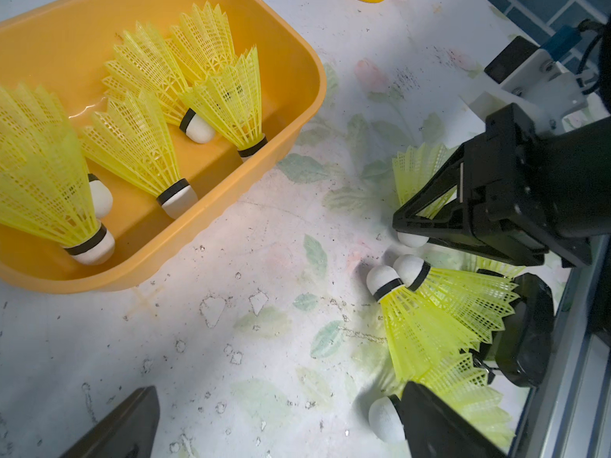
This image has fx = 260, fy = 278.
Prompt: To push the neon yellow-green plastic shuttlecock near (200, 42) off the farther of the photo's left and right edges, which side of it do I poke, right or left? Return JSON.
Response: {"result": "left"}

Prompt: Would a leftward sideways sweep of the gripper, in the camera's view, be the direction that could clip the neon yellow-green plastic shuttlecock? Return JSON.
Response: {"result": "yes"}

